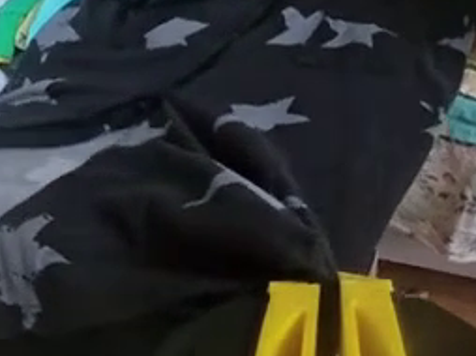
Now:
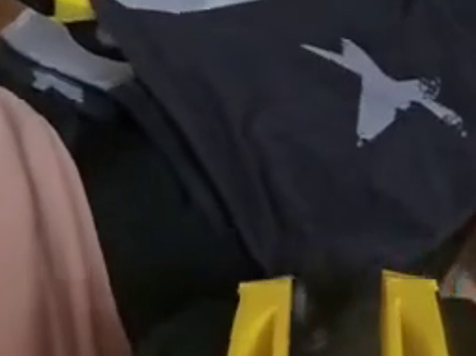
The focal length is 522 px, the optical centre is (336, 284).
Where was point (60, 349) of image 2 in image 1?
out of view
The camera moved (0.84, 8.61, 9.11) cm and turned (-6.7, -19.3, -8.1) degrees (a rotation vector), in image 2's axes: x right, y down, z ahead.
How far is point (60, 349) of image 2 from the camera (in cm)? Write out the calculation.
In image 1: out of view, so can't triangulate
Depth by eye ≈ 22.1 cm
